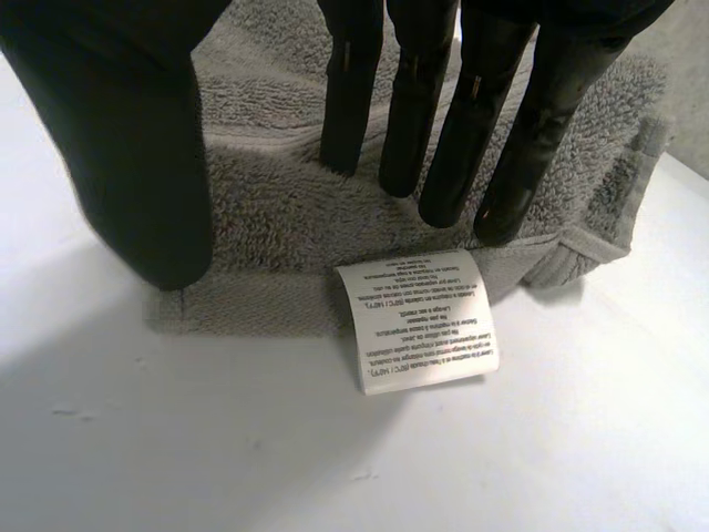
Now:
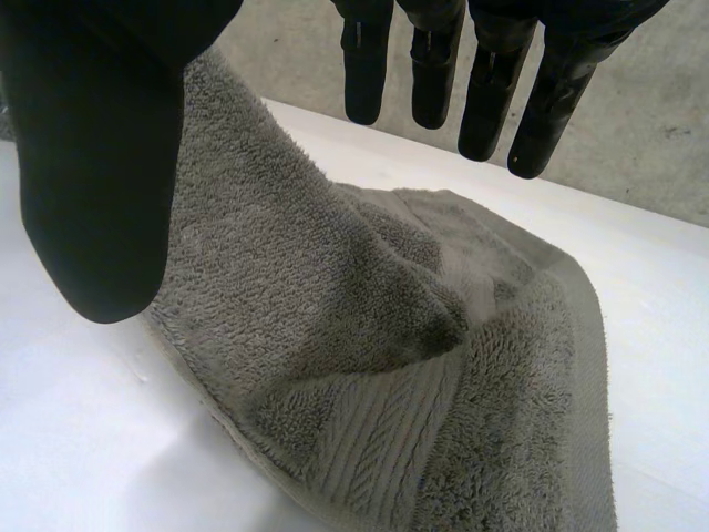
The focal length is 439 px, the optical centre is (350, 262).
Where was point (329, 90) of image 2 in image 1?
out of view
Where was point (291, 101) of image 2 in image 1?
out of view
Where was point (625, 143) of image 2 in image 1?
[692, 86]
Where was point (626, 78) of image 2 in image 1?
out of view
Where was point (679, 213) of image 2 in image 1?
out of view
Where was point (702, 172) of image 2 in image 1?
out of view
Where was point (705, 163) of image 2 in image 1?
out of view
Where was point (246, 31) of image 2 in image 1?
out of view
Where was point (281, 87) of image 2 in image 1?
out of view
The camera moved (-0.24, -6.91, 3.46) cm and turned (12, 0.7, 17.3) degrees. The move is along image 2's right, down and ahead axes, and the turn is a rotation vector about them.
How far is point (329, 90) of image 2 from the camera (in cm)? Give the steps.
In image 1: out of view, so can't triangulate
Estimated depth ≈ 75.0 cm
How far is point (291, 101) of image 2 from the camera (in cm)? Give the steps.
In image 1: out of view, so can't triangulate
Estimated depth ≈ 78.3 cm
